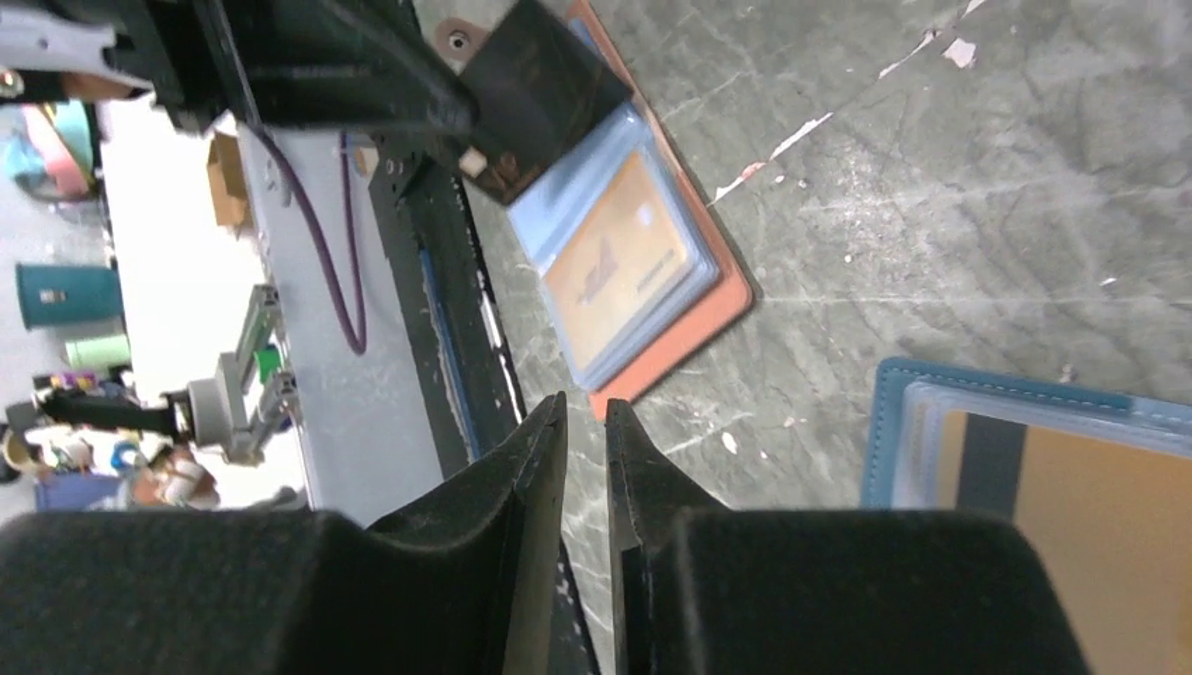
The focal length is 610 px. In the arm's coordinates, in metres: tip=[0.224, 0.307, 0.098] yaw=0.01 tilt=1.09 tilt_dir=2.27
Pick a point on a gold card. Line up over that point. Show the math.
Gold card: pixel (623, 260)
Going straight down, the gripper lands at: (795, 370)
Offset right in the picture ≈ -0.072 m
Offset up in the picture ≈ 0.037 m
Picture right, in the arm's axes = (cos(yaw), sin(yaw)) = (cos(0.01), sin(0.01)) = (1.000, 0.010)
Picture up, in the arm's axes = (-sin(yaw), cos(yaw)) = (-0.010, 1.000)
Move = offset right * picture right + offset up * picture up = -0.072 * (1.000, 0.010) + 0.037 * (-0.010, 1.000) = (-0.072, 0.036) m
Target = tip + move = (0.224, 0.307) + (-0.072, 0.036) = (0.152, 0.343) m
Distance to move = sqrt((-0.072)^2 + 0.036^2) = 0.080 m
Already lined up (within 0.02 m)? 0.080 >= 0.02, so no
